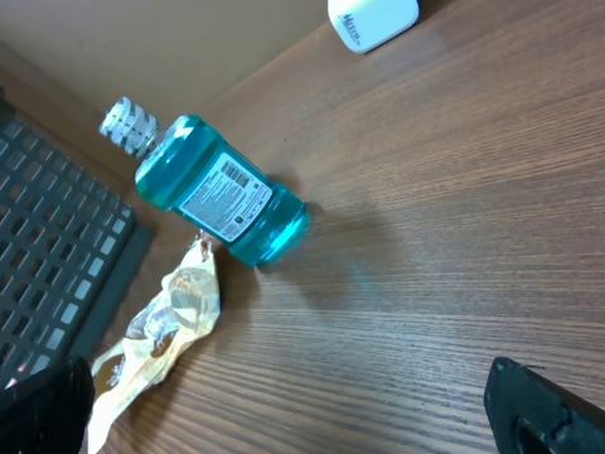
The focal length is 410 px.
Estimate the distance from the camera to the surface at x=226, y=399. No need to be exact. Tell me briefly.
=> Estimated at 31 cm.
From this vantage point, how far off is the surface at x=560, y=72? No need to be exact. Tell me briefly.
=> It's 26 cm away.
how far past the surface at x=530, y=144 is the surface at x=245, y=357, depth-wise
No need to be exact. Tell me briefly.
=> The surface at x=245, y=357 sits 8 cm further back.
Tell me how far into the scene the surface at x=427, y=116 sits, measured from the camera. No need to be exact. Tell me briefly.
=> Looks like 32 cm.
